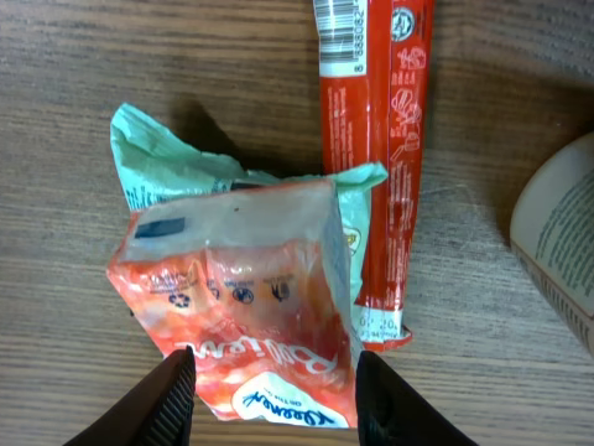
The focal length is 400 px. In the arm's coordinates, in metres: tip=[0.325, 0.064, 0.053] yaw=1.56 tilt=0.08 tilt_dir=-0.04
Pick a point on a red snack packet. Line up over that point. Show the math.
Red snack packet: at (375, 31)
Spot straight below the gripper: (274, 353)
Error right in the picture ≈ 0.025 m
Error up in the picture ≈ 0.068 m
Picture right, in the arm's axes = (cos(yaw), sin(yaw)) = (cos(1.56), sin(1.56)) = (0.011, 1.000)
Picture up, in the arm's axes = (-sin(yaw), cos(yaw)) = (-1.000, 0.011)
Move = error right × picture right + error up × picture up = 0.025 × (0.011, 1.000) + 0.068 × (-1.000, 0.011) = (-0.068, 0.026) m
Target = tip + move = (0.325, 0.064) + (-0.068, 0.026) = (0.257, 0.090) m
Distance to move = √((-0.068)² + 0.026²) = 0.073 m
Lined up already (within 0.02 m)? 0.073 ≥ 0.02, so no
